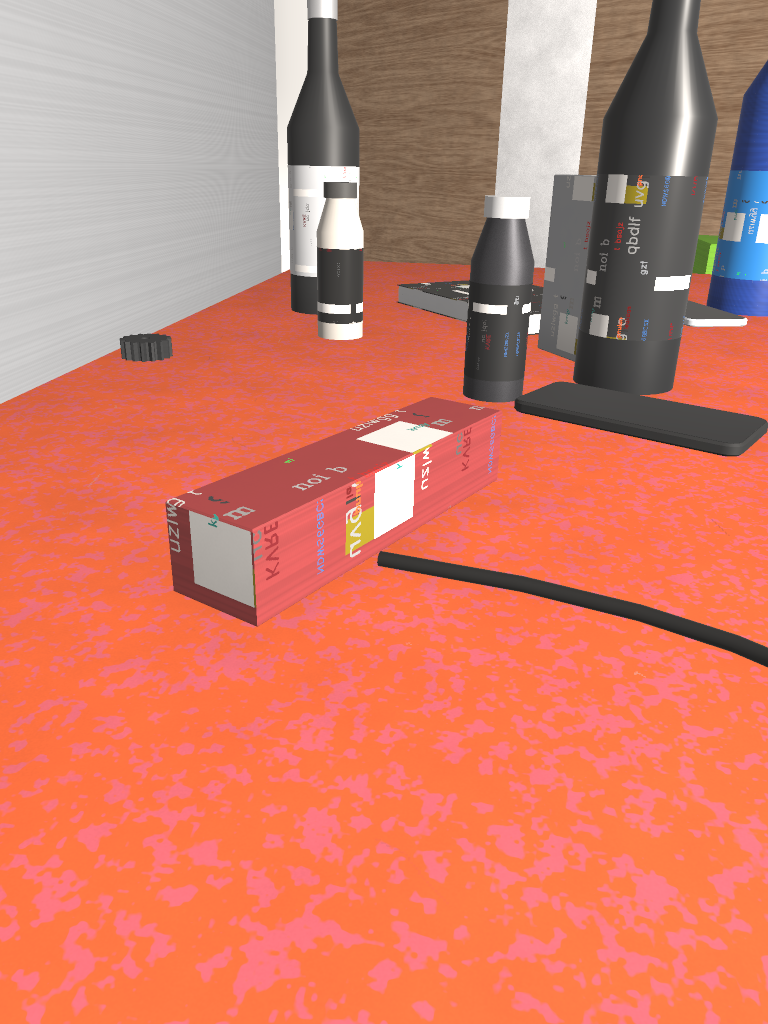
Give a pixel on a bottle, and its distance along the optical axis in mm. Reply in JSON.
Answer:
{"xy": [317, 150], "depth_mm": 814}

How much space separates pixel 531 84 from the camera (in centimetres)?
195.9

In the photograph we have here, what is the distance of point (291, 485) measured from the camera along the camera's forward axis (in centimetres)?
31.0

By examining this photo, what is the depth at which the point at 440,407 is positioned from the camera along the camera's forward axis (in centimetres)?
41.4

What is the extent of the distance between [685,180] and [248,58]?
0.85m

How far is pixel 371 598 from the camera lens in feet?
1.01

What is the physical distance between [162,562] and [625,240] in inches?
15.87

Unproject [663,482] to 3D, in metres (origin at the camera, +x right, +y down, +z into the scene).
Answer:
(0.150, -0.016, 0.430)

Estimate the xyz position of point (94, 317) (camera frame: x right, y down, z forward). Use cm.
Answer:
(-27.8, -18.7, 77.0)

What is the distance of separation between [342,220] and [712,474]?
42.6 centimetres

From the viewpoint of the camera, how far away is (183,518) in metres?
0.29

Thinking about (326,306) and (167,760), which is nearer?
(167,760)

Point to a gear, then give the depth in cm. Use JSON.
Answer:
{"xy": [146, 347], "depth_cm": 65.7}

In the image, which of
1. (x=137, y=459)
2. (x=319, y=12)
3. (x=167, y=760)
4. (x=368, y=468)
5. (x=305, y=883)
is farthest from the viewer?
(x=319, y=12)

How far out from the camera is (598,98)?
375.9 cm

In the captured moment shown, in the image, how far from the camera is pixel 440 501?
379 mm

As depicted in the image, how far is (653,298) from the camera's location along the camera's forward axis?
56.7 centimetres

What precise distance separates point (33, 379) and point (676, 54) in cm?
54.2

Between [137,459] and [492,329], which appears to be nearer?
[137,459]
